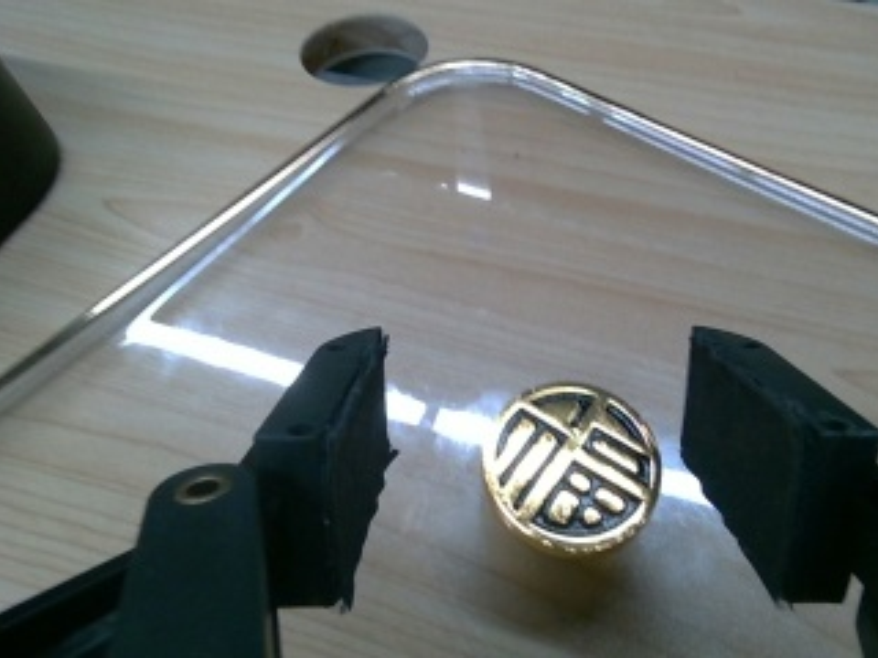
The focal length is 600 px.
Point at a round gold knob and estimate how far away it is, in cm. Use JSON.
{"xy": [572, 451], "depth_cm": 11.6}
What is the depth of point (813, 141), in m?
0.20
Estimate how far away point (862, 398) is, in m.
0.15
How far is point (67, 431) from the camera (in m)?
0.14
